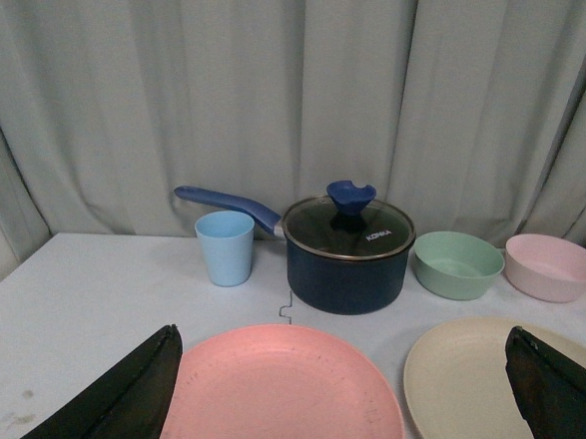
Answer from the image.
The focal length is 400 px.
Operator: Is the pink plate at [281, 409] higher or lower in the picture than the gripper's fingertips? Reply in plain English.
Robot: The pink plate at [281, 409] is lower in the picture.
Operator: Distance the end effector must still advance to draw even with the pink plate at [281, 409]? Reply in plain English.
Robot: Estimated 17.3 cm.
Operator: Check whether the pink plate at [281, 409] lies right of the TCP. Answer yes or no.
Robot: no
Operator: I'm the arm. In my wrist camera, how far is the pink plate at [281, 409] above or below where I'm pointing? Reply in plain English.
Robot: Should be 25.6 cm down.
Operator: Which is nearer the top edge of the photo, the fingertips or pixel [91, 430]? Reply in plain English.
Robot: The fingertips are closer to the top edge than pixel [91, 430].
